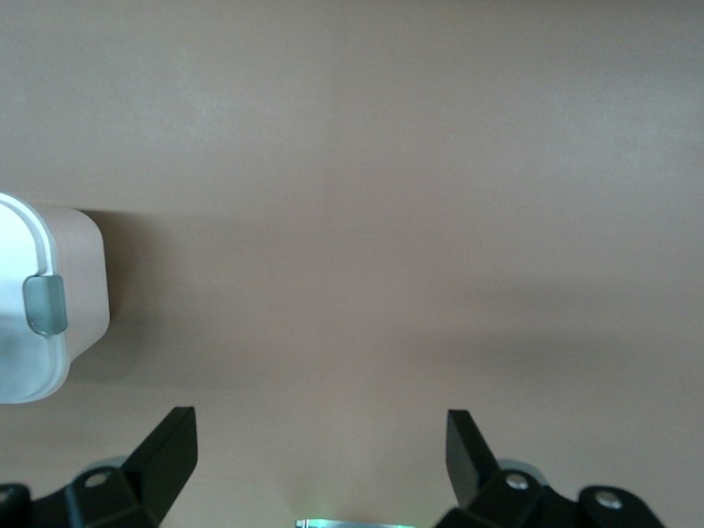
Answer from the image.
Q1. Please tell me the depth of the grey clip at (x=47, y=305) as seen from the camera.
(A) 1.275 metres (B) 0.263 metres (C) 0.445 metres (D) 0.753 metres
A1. C

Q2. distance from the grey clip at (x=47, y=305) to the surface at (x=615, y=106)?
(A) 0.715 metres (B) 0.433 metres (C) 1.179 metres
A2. A

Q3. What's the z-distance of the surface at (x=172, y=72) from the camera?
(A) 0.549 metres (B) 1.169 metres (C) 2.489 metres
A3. A

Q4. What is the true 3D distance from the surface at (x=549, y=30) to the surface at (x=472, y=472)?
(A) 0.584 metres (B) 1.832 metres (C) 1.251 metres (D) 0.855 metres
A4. A

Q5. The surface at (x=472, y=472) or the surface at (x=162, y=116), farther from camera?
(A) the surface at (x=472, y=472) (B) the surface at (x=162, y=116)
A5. B

